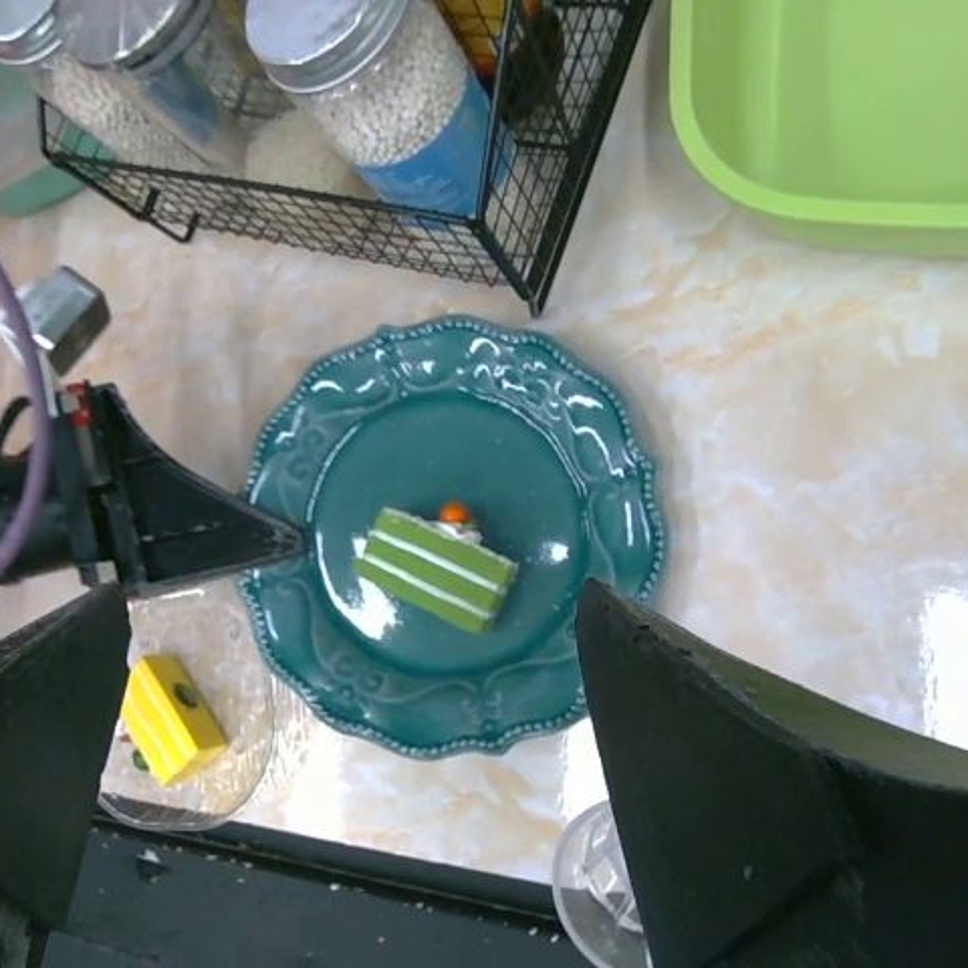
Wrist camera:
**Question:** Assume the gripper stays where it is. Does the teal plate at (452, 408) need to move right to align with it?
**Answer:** nope

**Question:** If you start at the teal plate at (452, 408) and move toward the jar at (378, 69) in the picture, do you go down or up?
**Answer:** up

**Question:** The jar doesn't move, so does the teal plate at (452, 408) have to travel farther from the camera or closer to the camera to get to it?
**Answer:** closer

